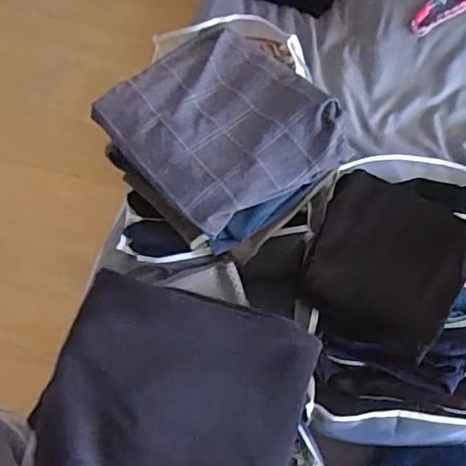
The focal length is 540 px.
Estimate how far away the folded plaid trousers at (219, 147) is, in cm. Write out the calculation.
Endpoints: (153, 193), (319, 87)
True size ~ 26.4 cm
Size in the image = sqrt((319 - 153)**2 + (193 - 87)**2) = 197 px
Depth = focal length * true size / size in the image = 540 * 26.4 / 197 = 72.4 cm
